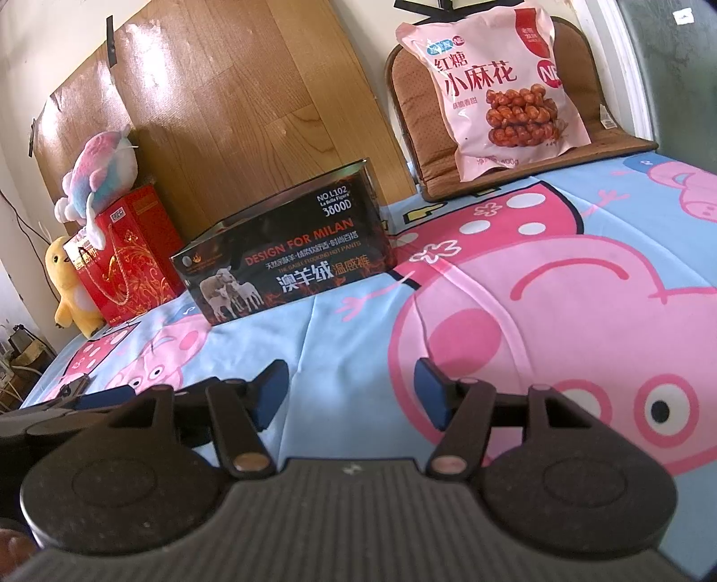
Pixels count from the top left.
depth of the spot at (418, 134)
about 0.426 m
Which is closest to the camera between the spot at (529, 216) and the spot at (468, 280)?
the spot at (468, 280)
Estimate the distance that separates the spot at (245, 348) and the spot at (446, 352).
about 0.160 m
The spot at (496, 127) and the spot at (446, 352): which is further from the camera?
the spot at (496, 127)
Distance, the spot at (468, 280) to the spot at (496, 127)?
about 0.230 m
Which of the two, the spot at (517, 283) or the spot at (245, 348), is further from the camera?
the spot at (245, 348)
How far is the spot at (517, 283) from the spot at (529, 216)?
about 0.103 m
